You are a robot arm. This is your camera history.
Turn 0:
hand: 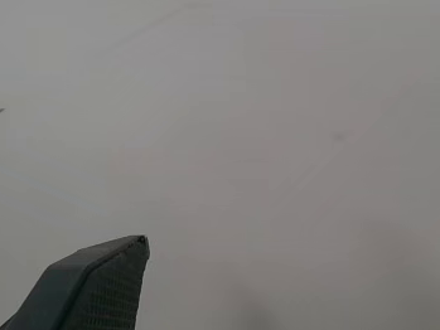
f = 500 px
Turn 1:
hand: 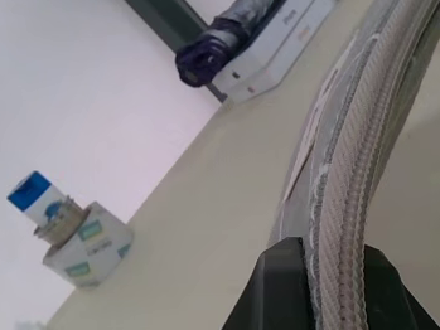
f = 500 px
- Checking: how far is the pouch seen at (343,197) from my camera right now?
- From where the picture was taken, the pouch seen at (343,197) is about 2.8 inches away.
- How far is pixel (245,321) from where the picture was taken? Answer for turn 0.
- The range from the camera to pixel (245,321) is 4.9 inches.
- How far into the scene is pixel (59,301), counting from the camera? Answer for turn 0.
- The z-distance from the camera to pixel (59,301) is 2.6 inches.
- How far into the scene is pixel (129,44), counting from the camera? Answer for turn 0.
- From where the picture was taken, pixel (129,44) is about 13.3 inches away.
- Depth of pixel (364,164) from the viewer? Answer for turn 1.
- The distance from the camera to pixel (364,164) comes out to 2.9 inches.
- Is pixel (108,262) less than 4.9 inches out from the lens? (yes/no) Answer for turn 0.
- yes
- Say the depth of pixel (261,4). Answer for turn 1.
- Pixel (261,4) has a depth from the camera of 25.6 inches.
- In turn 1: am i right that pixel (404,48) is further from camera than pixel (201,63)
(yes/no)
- no
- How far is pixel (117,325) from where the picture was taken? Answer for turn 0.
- The estimated depth of pixel (117,325) from the camera is 3.3 inches.
